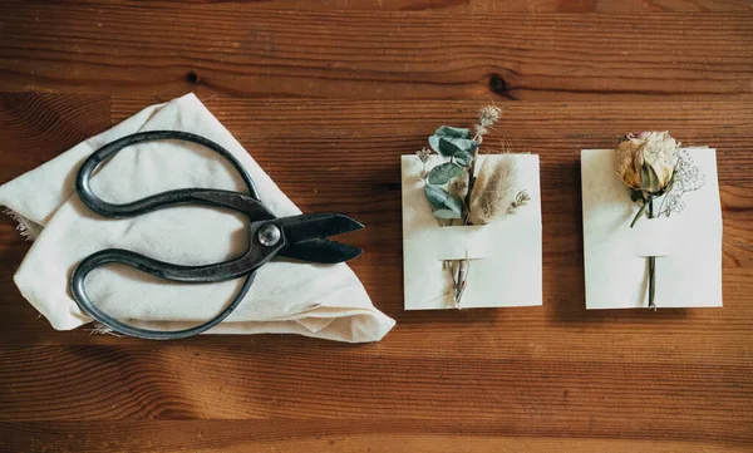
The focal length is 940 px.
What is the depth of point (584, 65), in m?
0.613
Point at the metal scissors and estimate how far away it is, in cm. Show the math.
Pixel: (241, 266)
Edges: (88, 256), (359, 229)
Span in pixels = sqrt((359 - 88)^2 + (256 - 229)^2) = 272 px
Physical span: about 16.4 cm
Depth = focal length * physical span / span in pixels = 940 * 16.4 / 272 = 56.7 cm
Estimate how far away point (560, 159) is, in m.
0.609
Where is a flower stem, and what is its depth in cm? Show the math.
Pixel: (651, 265)
Edges: (650, 197), (654, 310)
Span in pixels = sqrt((654 - 650)^2 + (310 - 197)^2) = 113 px
Physical span: about 7.2 cm
Depth = focal length * physical span / span in pixels = 940 * 7.2 / 113 = 59.9 cm
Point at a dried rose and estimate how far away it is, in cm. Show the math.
Pixel: (646, 176)
Edges: (646, 131), (650, 306)
Span in pixels = sqrt((650 - 646)^2 + (306 - 131)^2) = 175 px
Physical span: about 10.7 cm
Depth = focal length * physical span / span in pixels = 940 * 10.7 / 175 = 57.5 cm
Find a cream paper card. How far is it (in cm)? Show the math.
Pixel: (650, 239)
Edges: (582, 197), (720, 285)
Span in pixels = sqrt((720 - 582)^2 + (285 - 197)^2) = 164 px
Physical span: about 10.4 cm
Depth = focal length * physical span / span in pixels = 940 * 10.4 / 164 = 59.6 cm
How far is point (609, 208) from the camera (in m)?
0.602
